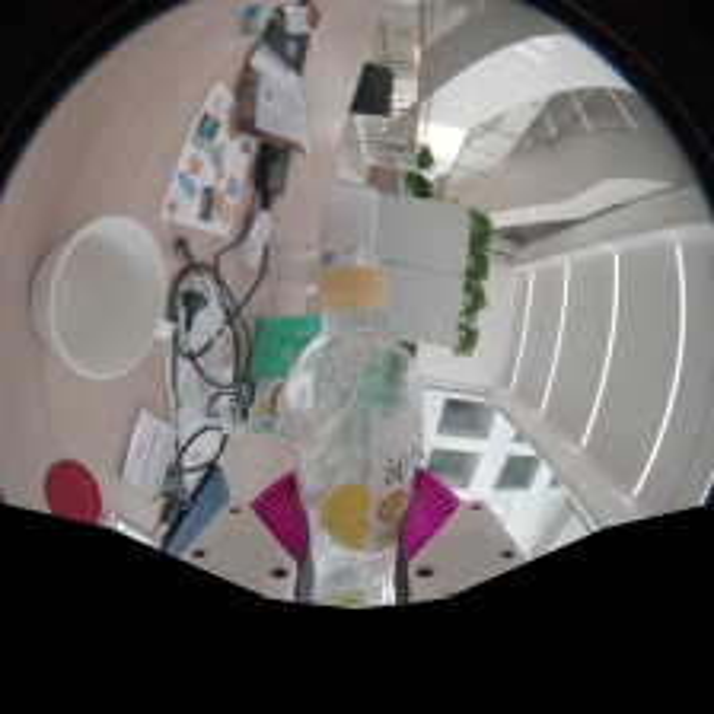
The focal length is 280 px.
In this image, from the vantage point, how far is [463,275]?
2.733 metres

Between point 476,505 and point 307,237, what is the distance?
73.7cm

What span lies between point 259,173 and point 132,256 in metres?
0.341

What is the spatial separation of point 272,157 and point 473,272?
2.913 m

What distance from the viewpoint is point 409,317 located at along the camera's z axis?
2855 mm

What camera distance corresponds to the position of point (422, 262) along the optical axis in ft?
8.958

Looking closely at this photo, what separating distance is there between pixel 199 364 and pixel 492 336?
23.358 ft

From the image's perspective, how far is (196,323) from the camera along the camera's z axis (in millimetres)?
317

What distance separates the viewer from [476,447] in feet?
18.989

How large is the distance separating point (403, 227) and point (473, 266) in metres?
0.886

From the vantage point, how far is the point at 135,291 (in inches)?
5.26

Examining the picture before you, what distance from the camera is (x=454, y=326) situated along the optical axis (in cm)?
285.9

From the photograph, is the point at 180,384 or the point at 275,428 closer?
the point at 180,384

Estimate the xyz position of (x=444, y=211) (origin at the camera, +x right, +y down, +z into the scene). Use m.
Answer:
(0.931, -1.527, 2.588)

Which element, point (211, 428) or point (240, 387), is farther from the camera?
point (240, 387)

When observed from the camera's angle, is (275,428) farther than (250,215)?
Yes

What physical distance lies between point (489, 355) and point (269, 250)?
7.028m

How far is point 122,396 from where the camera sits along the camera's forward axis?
210 mm

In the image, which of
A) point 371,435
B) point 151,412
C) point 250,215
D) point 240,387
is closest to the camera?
point 371,435

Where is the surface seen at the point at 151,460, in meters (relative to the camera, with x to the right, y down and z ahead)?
(-0.248, 0.127, 0.248)

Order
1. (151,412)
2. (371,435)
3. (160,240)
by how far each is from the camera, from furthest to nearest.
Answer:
(151,412) → (160,240) → (371,435)

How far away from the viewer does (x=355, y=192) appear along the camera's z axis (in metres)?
0.851

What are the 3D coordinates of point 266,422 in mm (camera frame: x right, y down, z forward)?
(-171, 126, 496)
